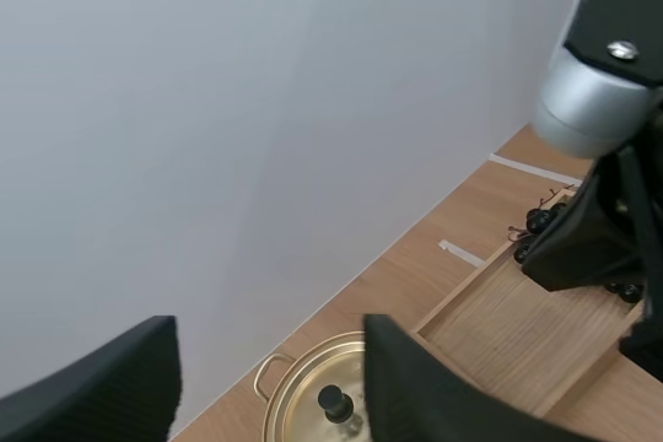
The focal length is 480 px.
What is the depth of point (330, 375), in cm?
47.0
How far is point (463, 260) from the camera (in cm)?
58.1
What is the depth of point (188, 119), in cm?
46.1
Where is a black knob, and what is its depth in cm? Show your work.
Position in the image: (338, 405)
Opposite edges: (321, 390), (349, 418)
Apparent size = sqrt((349 - 321)^2 + (418 - 390)^2) = 40 px
Physical size: about 3.3 cm
Distance = focal length * physical size / apparent size = 480 * 3.3 / 40 = 39.6 cm
